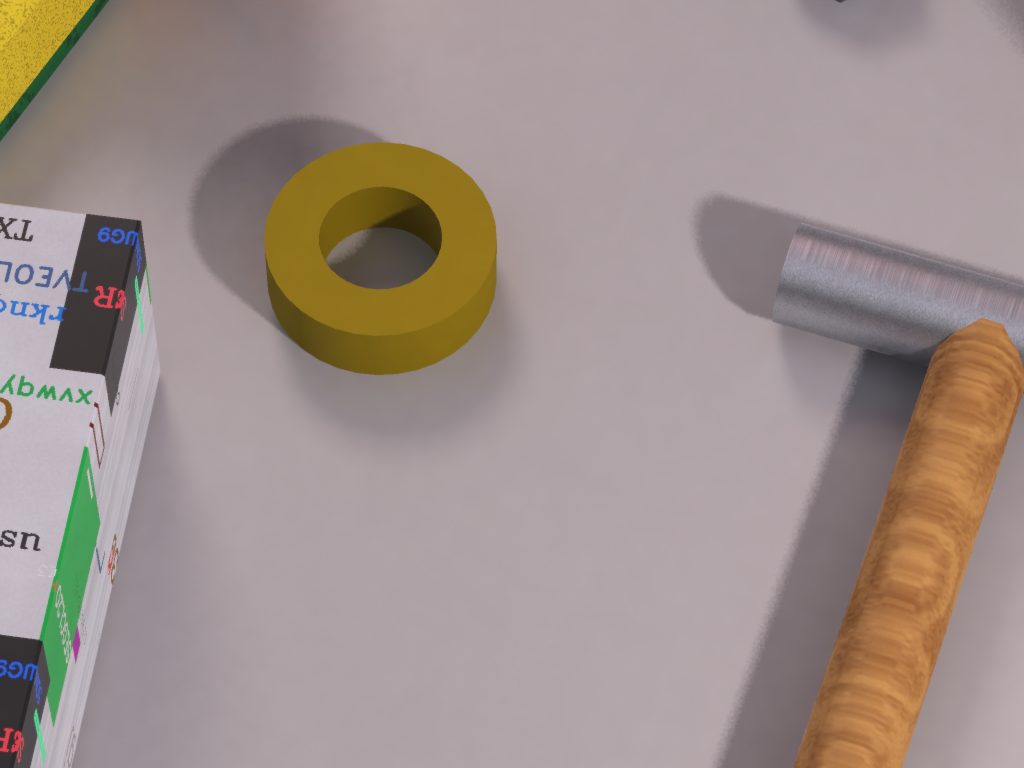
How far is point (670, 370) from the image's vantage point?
1.05 m

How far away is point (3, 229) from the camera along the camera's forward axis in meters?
0.99

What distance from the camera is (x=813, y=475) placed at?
103.7 centimetres

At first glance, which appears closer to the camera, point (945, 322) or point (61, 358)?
point (61, 358)

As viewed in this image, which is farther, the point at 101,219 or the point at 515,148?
the point at 515,148

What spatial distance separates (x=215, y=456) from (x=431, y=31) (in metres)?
0.15

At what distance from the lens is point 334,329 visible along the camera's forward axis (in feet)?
3.40

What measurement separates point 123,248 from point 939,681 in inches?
8.98

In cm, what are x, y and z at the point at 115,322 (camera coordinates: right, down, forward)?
(-9.5, -1.5, 97.6)

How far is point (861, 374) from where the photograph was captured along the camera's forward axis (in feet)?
3.46

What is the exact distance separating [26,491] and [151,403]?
97mm

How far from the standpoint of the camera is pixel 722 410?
1.05m

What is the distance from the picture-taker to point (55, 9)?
108.4 cm

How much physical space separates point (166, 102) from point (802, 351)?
0.19 meters

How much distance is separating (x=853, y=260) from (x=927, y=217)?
0.154 ft

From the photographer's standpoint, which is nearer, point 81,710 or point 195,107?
point 81,710

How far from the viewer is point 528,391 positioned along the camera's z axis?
3.444 ft

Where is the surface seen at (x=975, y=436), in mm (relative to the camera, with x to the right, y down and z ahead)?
(116, 13, 1015)

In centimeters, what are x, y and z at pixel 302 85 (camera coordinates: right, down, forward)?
(-5.7, -8.1, 110.1)

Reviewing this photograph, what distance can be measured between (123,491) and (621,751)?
0.14 m

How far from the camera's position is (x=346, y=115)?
3.594 ft
